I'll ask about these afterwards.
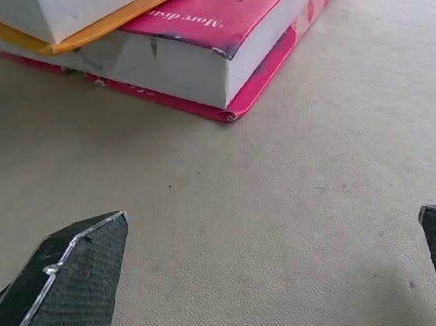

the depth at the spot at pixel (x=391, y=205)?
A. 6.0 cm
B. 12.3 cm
B
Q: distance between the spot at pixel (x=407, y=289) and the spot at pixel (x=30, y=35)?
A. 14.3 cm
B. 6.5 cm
A
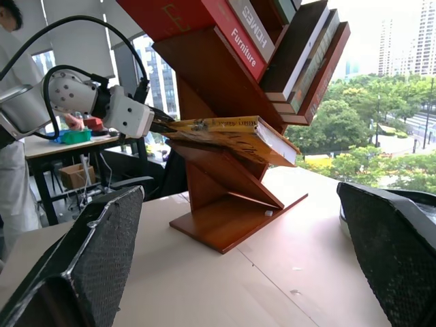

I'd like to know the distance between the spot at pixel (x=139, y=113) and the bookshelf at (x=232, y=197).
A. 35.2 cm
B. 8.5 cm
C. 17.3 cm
A
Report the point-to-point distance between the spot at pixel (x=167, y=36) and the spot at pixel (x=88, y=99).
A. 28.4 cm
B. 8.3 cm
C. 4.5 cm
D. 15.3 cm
D
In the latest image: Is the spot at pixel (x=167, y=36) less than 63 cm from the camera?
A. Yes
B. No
A
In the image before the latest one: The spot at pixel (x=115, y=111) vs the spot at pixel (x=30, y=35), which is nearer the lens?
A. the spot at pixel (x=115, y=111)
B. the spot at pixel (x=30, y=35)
B
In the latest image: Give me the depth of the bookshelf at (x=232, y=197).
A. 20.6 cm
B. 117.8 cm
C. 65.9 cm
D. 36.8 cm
C
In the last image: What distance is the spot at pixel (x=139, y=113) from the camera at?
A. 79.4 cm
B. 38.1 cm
B
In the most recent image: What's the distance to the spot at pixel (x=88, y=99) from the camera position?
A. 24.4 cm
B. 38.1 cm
B
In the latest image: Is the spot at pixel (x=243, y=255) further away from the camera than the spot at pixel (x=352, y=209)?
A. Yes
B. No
A
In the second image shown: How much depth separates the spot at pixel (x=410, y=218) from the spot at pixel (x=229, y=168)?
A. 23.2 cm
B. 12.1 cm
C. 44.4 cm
C
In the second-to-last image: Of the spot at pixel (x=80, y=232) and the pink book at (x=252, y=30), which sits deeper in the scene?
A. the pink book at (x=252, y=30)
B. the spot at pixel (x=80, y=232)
A
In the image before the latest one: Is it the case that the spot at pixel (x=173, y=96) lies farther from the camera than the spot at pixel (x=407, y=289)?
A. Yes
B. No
A
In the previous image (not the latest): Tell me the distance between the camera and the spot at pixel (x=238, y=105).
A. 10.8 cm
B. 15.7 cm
B
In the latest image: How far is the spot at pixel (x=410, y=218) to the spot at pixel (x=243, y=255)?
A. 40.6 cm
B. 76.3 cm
A
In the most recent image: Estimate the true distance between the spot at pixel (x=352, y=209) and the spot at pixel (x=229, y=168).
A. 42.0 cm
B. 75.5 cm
A
